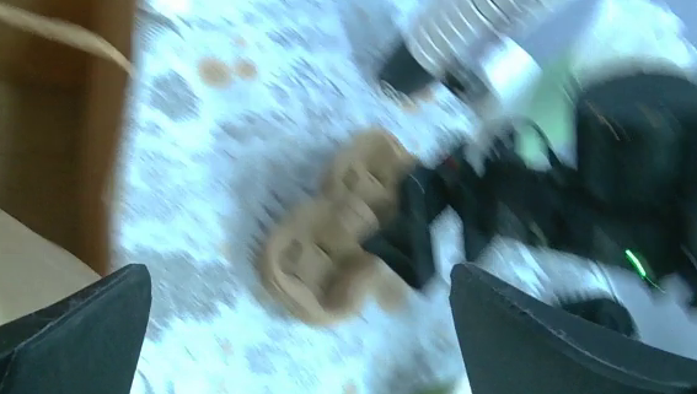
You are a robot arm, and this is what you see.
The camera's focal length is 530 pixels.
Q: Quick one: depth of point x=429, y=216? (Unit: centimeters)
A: 34.6 cm
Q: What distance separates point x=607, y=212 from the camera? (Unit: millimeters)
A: 303 mm
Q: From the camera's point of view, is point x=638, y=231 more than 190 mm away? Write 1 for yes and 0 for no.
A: 1
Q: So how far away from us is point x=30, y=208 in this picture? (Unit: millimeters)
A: 438 mm
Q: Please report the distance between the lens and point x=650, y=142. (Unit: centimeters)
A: 25.8 cm
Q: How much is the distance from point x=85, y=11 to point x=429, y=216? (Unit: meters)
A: 0.297 m
